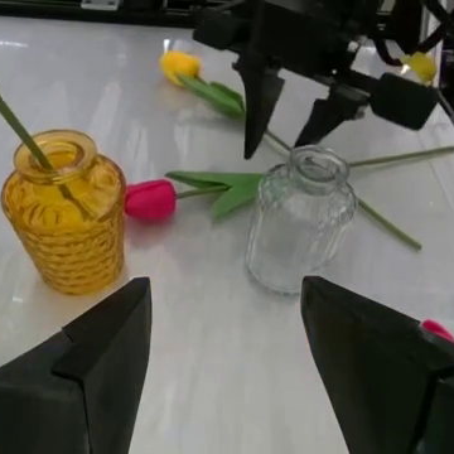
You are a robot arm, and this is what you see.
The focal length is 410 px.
**Question:** Going by the picture, should the amber vase be shifted left or right to make it less off-centre?
**Answer:** right

**Question:** If the goal is to get the amber vase farther from the photo's vertical midline, should I tap its left or right side?
**Answer:** right

